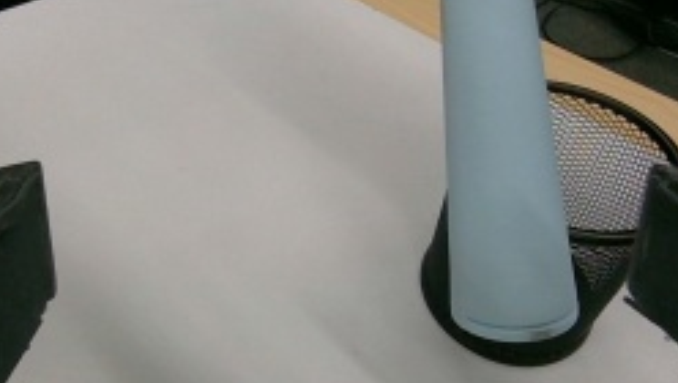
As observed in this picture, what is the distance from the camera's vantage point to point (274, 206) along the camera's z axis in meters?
0.34

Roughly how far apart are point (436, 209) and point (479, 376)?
0.10 metres

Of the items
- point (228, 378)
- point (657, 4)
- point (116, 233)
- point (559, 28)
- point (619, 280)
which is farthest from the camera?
point (559, 28)

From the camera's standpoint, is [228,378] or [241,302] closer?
[228,378]

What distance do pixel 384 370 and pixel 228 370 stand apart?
0.07 meters

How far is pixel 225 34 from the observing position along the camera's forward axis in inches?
17.86

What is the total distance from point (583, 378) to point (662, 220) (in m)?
0.22

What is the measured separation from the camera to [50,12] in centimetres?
46.0

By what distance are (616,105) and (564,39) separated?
153.1 cm

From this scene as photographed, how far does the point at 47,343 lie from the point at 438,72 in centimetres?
30.9

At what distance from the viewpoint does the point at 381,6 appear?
52.8 centimetres

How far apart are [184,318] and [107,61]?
228 millimetres

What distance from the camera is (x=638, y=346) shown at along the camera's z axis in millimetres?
295

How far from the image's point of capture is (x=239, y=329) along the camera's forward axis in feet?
0.93

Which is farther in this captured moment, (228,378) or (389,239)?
(389,239)

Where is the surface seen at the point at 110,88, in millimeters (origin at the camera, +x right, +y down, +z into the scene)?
(-160, -72, 399)

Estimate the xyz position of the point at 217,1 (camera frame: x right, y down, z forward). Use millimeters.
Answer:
(-103, -161, 487)

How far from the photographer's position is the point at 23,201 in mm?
72

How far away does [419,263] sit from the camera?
318 millimetres

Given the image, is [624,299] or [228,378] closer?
[228,378]

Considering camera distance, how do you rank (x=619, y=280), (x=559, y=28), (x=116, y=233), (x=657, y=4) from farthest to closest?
(x=559, y=28)
(x=657, y=4)
(x=116, y=233)
(x=619, y=280)

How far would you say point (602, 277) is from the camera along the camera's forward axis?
238 mm

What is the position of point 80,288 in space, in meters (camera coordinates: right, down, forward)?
(-0.130, 0.049, 0.292)
